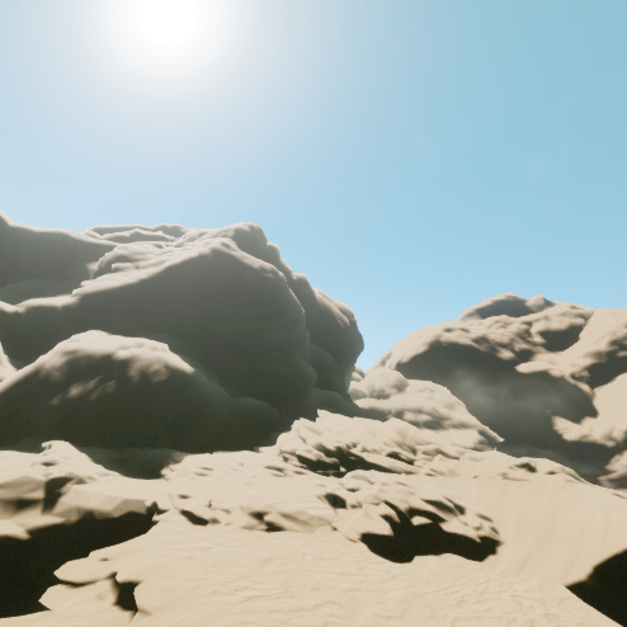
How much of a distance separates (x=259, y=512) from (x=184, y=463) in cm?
899

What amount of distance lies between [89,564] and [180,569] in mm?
2815

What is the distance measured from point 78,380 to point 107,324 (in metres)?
9.37

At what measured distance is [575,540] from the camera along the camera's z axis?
407 inches

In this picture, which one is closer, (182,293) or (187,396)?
(187,396)

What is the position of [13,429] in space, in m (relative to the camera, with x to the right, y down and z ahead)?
(-15.94, 6.20, 21.34)

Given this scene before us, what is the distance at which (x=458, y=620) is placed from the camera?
6482 millimetres

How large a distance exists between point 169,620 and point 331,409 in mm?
37881

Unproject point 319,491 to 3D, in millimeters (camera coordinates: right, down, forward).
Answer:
(210, 6863, 15342)

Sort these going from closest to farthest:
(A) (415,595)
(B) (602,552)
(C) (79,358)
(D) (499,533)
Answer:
(A) (415,595) → (B) (602,552) → (D) (499,533) → (C) (79,358)

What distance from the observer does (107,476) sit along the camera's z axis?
17.9 metres

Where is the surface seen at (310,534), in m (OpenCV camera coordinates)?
(-0.11, 6.86, 12.32)

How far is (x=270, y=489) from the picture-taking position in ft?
48.9

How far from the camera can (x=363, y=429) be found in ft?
74.9

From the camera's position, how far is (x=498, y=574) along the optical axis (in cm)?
978

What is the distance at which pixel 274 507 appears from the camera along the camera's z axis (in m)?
13.0

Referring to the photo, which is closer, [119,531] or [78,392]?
[119,531]

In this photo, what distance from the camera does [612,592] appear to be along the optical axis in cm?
904

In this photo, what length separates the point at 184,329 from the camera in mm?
38274

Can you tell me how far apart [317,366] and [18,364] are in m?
34.9

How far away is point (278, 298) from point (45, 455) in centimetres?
2841

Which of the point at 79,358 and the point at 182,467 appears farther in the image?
the point at 79,358

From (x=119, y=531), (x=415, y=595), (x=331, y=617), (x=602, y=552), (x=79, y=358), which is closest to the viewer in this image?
(x=331, y=617)
